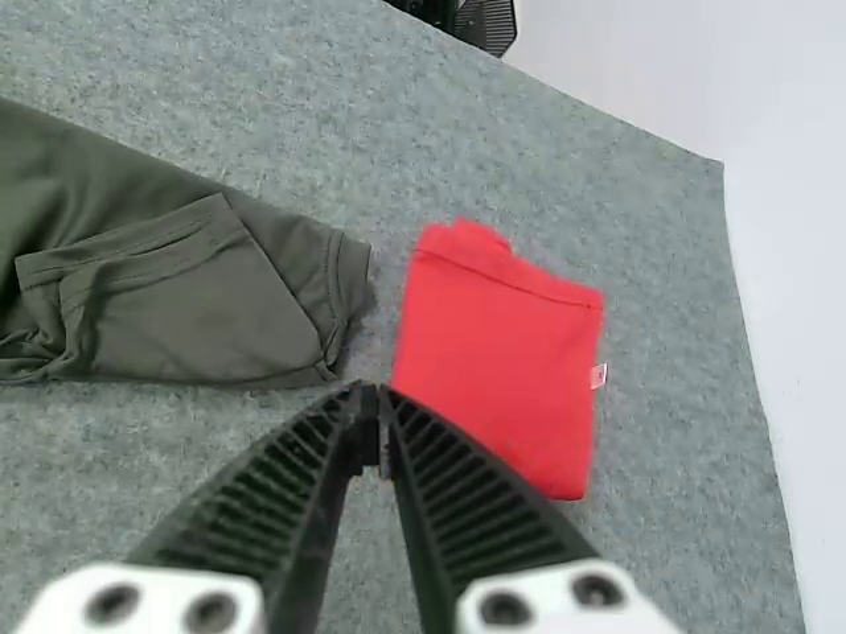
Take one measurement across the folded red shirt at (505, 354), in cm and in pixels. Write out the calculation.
Actual span ≈ 15.0 cm
Edge pixels: (404, 295), (592, 405)
Span in pixels = √((592 - 404)² + (405 - 295)²) = 218 px
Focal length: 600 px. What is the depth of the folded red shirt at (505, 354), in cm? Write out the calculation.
Distance = focal length · actual span / span in pixels = 600 · 15.0 / 218 = 41.3 cm
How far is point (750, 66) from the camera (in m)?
0.666
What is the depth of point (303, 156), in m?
0.423
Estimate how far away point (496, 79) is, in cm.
56.0
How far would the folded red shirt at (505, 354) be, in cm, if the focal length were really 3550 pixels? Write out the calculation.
Distance = focal length · actual span / span in pixels = 3550 · 15.0 / 218 = 244.3 cm
